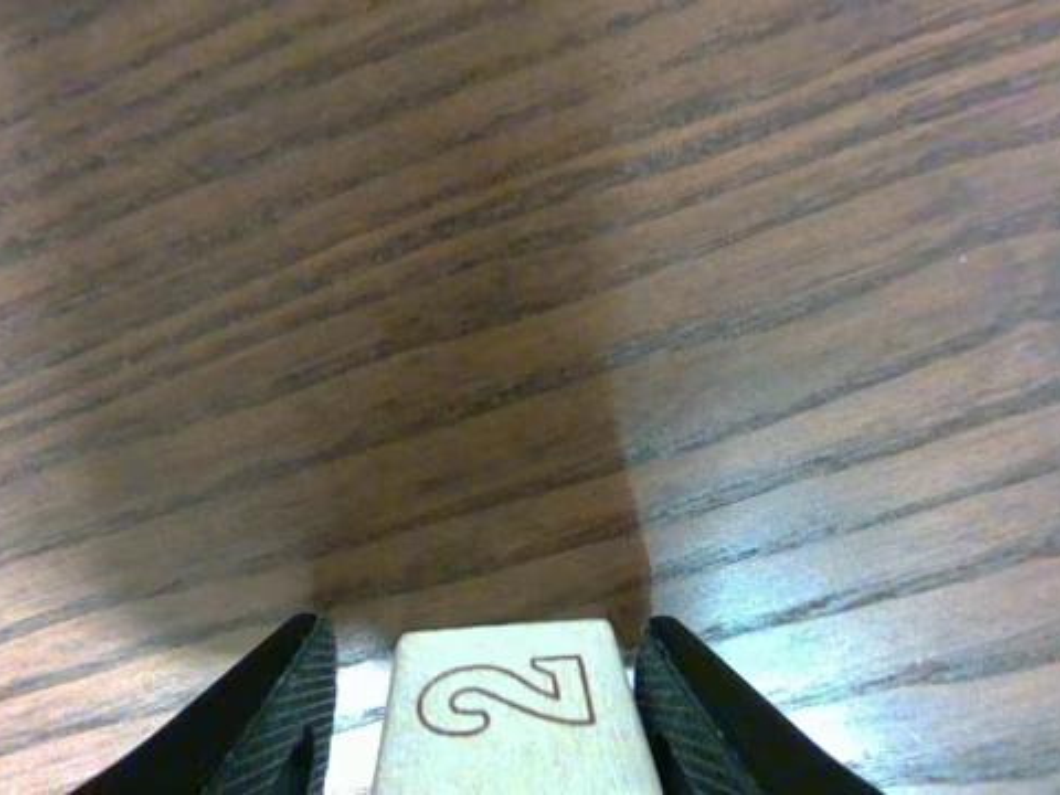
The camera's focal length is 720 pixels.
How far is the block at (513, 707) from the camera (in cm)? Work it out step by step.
Actual span ≈ 2.7 cm
Opposite edges: (387, 707), (634, 707)
Span in pixels = 634 − 387 = 247 px
Distance = focal length × actual span ÷ span in pixels = 720 × 2.7 ÷ 247 = 7.9 cm
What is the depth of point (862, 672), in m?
0.100
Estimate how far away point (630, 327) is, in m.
0.087
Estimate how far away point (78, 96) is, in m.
0.080
